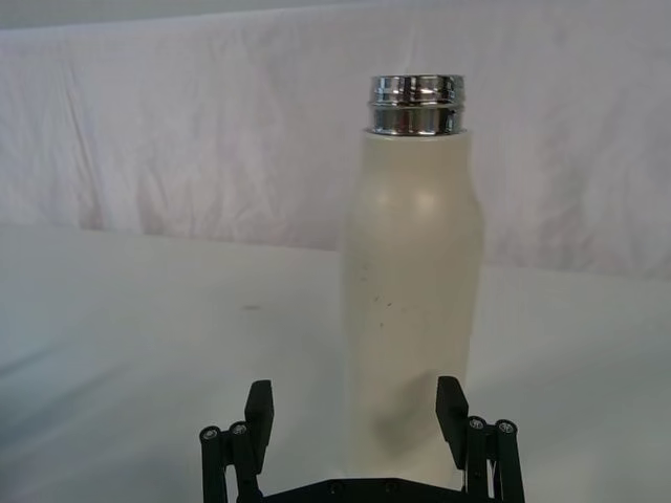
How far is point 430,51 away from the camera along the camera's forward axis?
19.10 inches

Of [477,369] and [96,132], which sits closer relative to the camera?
[477,369]

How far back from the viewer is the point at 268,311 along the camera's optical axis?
1.423 ft

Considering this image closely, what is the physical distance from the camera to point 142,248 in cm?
61.2

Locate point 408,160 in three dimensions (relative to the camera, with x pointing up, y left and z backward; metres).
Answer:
(0.041, -0.029, -0.173)

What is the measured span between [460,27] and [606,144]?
0.706 feet

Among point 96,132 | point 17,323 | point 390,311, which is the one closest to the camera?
point 390,311

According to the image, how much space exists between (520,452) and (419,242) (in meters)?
0.18

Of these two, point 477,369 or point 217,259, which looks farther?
point 217,259

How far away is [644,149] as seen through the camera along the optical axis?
465 mm

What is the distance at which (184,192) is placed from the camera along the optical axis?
2.142 ft

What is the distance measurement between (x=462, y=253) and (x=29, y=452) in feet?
1.00

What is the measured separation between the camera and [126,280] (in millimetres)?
513

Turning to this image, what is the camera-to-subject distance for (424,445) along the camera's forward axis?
8.62 inches

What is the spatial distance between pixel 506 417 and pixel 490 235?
30.9 centimetres

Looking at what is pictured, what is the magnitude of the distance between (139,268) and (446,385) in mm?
491

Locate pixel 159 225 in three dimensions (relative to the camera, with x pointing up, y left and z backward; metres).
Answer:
(0.055, 0.301, -0.693)

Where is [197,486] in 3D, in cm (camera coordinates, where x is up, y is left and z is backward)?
(-13.8, 8.5, -24.6)

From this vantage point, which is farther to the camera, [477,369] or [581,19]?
[581,19]

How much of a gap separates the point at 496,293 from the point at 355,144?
0.858 feet

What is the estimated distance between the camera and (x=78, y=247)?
0.62 metres

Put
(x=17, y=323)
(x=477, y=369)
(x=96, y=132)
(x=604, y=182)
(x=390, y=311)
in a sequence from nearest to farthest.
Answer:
(x=390, y=311), (x=477, y=369), (x=17, y=323), (x=604, y=182), (x=96, y=132)

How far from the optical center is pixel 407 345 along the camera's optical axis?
0.19m
